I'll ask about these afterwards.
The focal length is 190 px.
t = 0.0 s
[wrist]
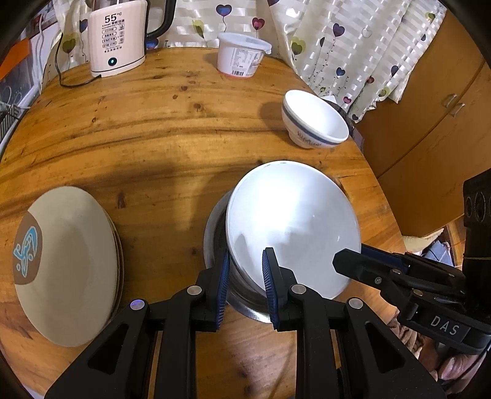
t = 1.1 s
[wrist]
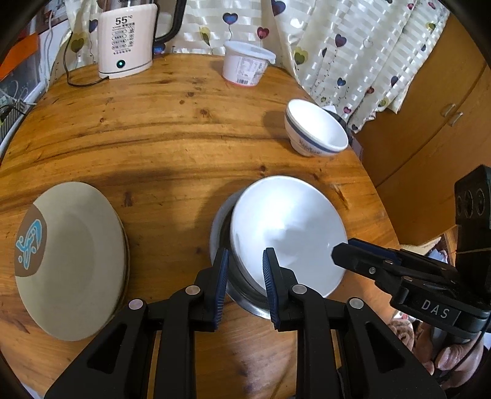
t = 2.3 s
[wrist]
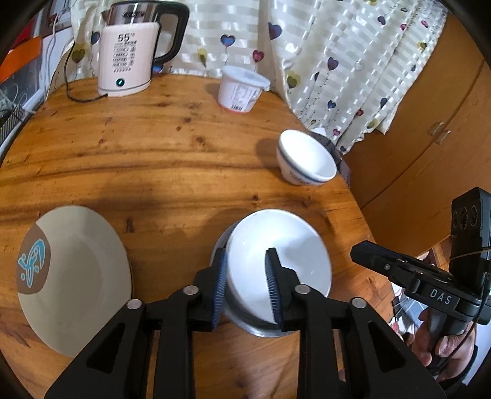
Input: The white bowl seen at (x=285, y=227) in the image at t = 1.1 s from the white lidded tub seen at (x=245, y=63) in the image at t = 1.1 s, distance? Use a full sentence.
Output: Between the white bowl seen at (x=285, y=227) in the image at t = 1.1 s and the white lidded tub seen at (x=245, y=63) in the image at t = 1.1 s, the distance is 13.3 inches.
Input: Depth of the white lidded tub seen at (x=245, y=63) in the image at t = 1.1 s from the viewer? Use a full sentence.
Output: The distance between the lens and the white lidded tub seen at (x=245, y=63) in the image at t = 1.1 s is 12.0 inches.
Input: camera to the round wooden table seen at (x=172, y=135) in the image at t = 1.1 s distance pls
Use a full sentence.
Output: The distance from the camera to the round wooden table seen at (x=172, y=135) in the image at t = 1.1 s is 9.3 inches.
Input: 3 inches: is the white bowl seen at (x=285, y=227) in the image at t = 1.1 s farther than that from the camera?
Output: yep
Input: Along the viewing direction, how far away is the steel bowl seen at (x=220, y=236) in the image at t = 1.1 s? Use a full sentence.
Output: The distance from the camera to the steel bowl seen at (x=220, y=236) in the image at t = 1.1 s is 5.8 inches.
